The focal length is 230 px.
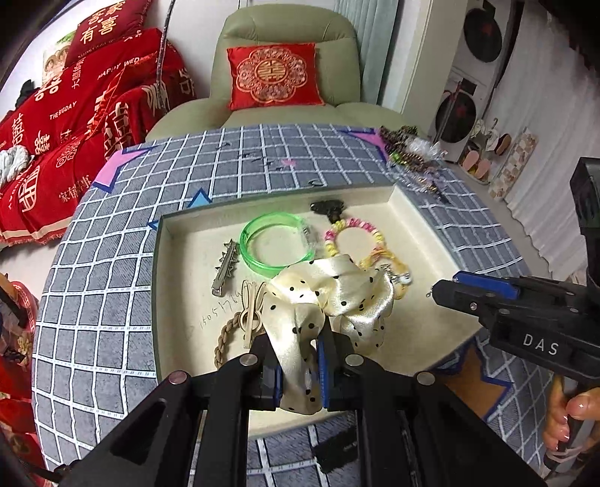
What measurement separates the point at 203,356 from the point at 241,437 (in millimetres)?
138

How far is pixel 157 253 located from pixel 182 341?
0.274 ft

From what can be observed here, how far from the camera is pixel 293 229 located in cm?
25.1

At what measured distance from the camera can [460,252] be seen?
0.27 metres

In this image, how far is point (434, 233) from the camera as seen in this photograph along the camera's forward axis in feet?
0.78

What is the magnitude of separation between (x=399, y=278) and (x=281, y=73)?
0.99 meters

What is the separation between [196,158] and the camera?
33.5cm

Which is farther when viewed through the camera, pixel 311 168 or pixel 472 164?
pixel 472 164

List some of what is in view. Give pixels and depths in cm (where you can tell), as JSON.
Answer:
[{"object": "cream polka-dot satin scrunchie", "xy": [330, 299], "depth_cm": 9.9}, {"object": "green armchair", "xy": [284, 29]}, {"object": "shallow cream tray", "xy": [180, 270], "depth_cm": 20.6}, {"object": "red cushion", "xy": [273, 75], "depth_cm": 75.7}]

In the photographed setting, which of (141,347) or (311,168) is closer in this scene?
(141,347)

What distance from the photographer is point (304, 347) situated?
0.09m

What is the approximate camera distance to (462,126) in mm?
1372

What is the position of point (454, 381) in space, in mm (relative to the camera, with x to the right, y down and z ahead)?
(147, 121, 164)

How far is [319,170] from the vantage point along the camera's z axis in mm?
335

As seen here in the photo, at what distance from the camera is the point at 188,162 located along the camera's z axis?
1.076ft

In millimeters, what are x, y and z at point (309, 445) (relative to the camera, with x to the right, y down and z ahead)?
(5, 141, 130)

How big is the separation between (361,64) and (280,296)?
4.572ft

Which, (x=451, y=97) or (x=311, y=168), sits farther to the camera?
(x=451, y=97)
